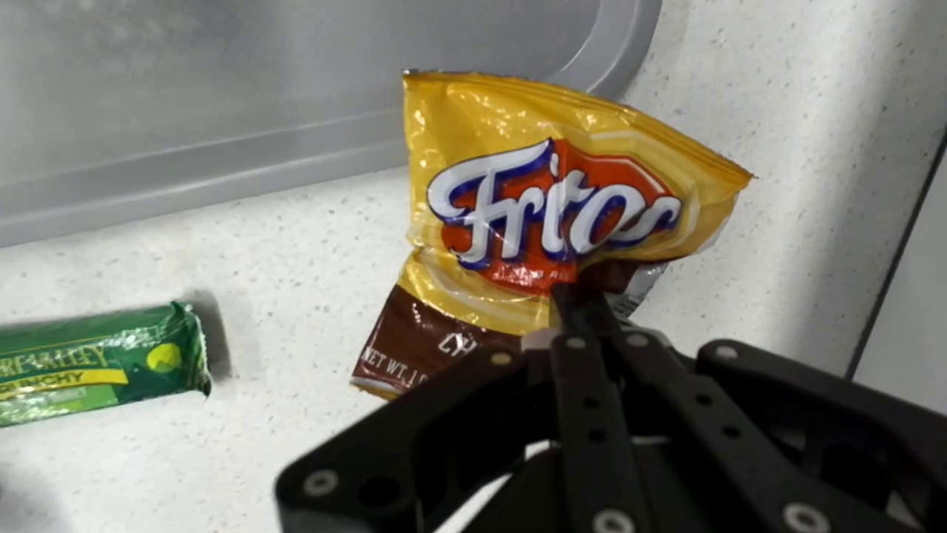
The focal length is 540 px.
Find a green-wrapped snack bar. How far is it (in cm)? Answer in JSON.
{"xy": [96, 363], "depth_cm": 23.4}
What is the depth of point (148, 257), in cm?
23.9
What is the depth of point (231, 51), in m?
0.208
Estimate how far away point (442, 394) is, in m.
0.106
